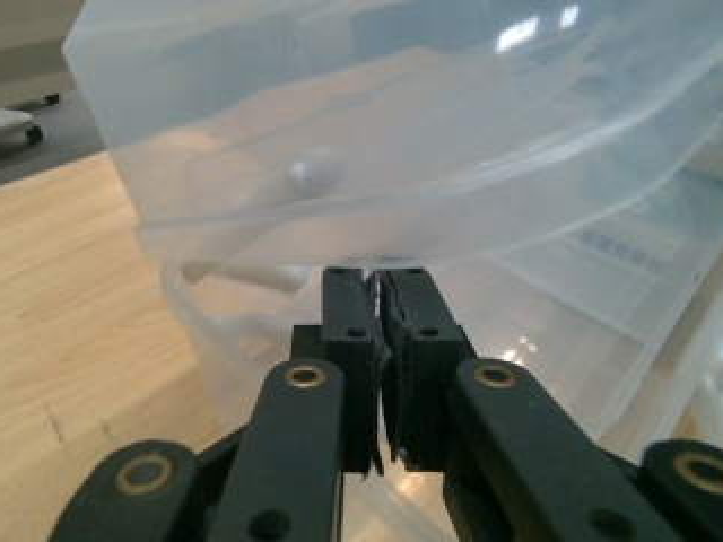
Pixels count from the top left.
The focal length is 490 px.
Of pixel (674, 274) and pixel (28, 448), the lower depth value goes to pixel (28, 448).
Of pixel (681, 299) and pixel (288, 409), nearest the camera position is pixel (288, 409).
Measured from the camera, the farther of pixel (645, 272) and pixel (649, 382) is pixel (645, 272).
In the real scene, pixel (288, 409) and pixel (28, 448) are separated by 25.2 cm, point to point.
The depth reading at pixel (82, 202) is 40.6 cm.
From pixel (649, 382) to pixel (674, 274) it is 11.3 cm.
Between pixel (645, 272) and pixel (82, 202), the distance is 45.1 cm.
